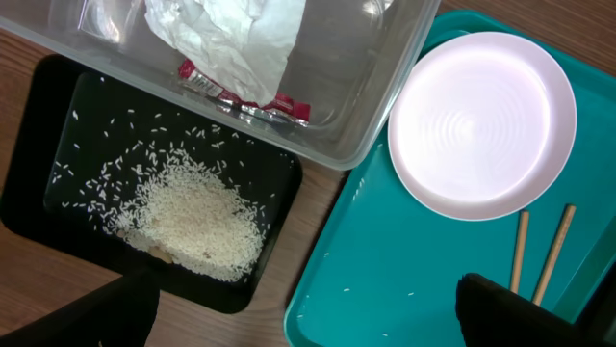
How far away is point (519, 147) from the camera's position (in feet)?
1.079

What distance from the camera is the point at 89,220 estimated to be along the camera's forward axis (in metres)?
0.350

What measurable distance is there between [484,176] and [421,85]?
0.121m

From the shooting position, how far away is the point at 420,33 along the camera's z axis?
218 millimetres

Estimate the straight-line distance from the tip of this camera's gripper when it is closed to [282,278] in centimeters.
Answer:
28.4

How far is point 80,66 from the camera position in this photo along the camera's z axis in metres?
0.320

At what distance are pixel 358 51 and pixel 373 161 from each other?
11.4 centimetres

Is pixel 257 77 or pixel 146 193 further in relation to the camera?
pixel 146 193

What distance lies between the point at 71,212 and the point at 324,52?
0.330 metres

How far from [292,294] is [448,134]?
250 mm

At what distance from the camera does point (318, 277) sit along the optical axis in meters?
0.360

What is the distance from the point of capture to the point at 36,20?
0.941 ft

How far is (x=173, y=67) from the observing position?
0.321 metres

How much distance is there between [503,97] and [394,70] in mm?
165

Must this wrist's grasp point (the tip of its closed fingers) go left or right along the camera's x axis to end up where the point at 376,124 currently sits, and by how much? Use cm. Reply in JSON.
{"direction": "right", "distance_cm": 5.0}

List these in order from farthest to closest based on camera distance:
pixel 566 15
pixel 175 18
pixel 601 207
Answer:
1. pixel 601 207
2. pixel 566 15
3. pixel 175 18

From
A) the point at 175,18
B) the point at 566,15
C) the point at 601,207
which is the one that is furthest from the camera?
the point at 601,207

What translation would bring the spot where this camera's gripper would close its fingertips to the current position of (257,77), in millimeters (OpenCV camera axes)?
(-45, -121, 185)

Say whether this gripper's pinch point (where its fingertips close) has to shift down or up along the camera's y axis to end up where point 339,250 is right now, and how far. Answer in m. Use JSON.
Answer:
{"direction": "down", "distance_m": 0.051}

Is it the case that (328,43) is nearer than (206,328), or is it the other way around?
(328,43)

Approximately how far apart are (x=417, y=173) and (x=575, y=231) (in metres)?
0.193

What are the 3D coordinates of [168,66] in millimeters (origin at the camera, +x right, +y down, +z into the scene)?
(-145, -112, 321)

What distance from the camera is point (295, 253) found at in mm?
359

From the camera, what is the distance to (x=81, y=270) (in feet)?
1.195

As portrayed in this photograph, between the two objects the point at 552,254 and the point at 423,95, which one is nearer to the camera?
the point at 423,95

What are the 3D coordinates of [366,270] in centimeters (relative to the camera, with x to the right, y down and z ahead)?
(6.6, 10.9, 35.8)

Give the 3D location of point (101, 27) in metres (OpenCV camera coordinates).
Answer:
(-0.213, -0.151, 0.318)
